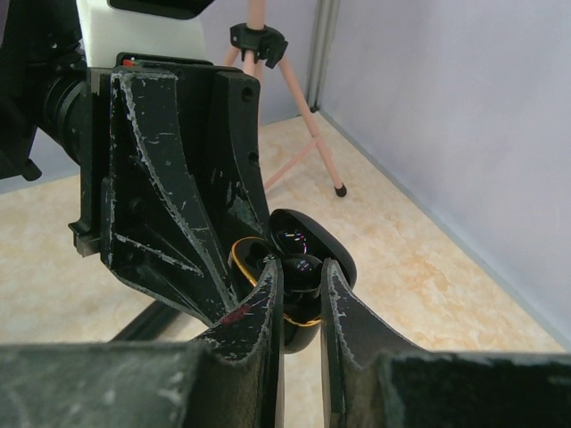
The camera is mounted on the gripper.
Q: which of the spot at pixel (269,384) and the spot at pixel (294,267) does the camera see from farther away
Format: JSON
A: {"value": "spot at pixel (294,267)"}
Q: Please tell me the depth of the spot at pixel (261,201) as seen from the camera. I need it in centimeters. Format: JSON
A: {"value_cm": 19.5}
Q: I want to know how far the spot at pixel (160,70) is from the spot at pixel (339,286). I need it in centimeters. Format: JSON
A: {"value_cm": 11.5}
Q: How far does the camera sit from the spot at pixel (68,53) in centimeters? Format: JSON
A: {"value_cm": 21.1}
Q: what's the real distance the spot at pixel (269,384) to the spot at pixel (68,53)
I need it in centimeters. Format: JSON
A: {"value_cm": 20.9}
